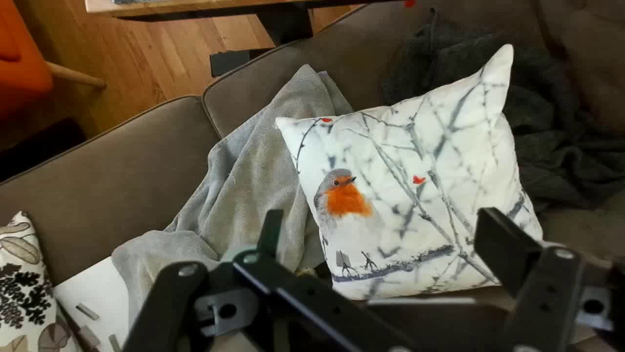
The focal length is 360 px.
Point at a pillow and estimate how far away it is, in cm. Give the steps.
Location: (404, 164)
Opposite edges: (317, 222), (515, 159)
Apparent size = √((515 − 317)² + (222 − 159)²) = 208 px
Actual size ≈ 37.3 cm
Distance = focal length × actual size ÷ apparent size = 360 × 37.3 ÷ 208 = 64.6 cm
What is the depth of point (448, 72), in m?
0.75
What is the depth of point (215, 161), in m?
0.87
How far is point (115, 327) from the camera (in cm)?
91.8
